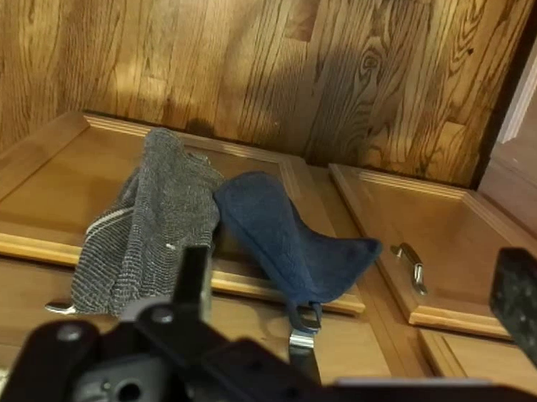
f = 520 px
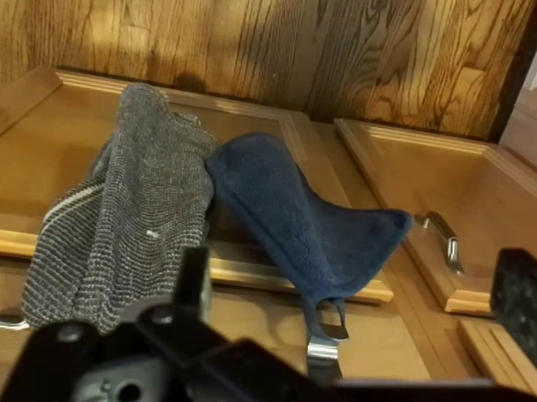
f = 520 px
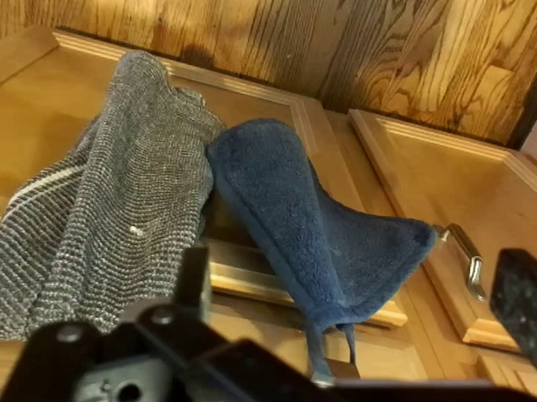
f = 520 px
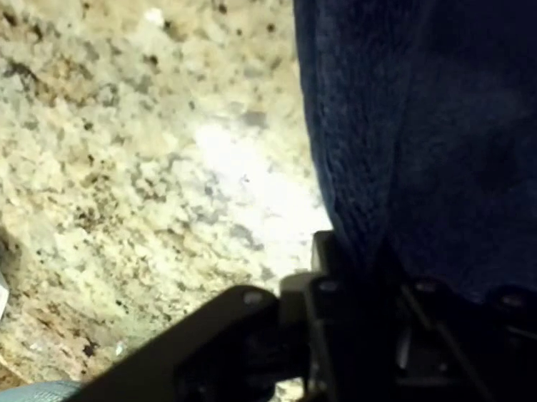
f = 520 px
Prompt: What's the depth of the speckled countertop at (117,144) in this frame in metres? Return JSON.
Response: {"result_m": 0.315}

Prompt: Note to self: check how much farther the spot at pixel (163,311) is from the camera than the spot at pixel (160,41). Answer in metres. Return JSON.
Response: {"result_m": 0.141}

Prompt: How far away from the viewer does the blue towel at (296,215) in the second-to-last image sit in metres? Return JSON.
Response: {"result_m": 0.380}

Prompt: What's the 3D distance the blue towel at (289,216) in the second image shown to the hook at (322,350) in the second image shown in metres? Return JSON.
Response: {"result_m": 0.128}

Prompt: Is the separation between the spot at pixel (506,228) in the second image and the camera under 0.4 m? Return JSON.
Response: {"result": false}

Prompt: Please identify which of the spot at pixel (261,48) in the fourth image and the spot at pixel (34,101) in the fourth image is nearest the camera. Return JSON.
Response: {"result": "spot at pixel (261,48) in the fourth image"}

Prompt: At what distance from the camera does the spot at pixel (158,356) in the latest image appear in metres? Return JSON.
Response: {"result_m": 0.098}

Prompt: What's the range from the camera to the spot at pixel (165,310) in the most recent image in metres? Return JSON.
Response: {"result_m": 0.400}

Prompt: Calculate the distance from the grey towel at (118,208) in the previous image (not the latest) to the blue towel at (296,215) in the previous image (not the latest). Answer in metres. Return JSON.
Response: {"result_m": 0.126}

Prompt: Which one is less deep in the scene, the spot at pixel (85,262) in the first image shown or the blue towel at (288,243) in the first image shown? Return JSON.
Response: {"result": "spot at pixel (85,262) in the first image shown"}

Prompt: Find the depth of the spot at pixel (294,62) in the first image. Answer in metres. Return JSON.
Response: {"result_m": 1.199}

